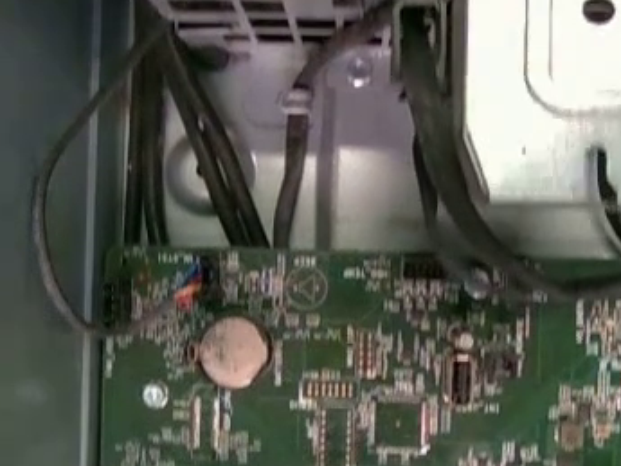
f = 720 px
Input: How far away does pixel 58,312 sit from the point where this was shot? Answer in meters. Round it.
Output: 0.19 m
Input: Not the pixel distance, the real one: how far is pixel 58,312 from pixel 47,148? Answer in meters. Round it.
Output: 0.04 m
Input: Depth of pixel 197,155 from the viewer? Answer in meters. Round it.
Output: 0.22 m
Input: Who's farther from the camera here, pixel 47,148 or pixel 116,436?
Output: pixel 116,436
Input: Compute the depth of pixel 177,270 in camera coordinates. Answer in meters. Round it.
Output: 0.22 m
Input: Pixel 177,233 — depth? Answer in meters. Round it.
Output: 0.23 m
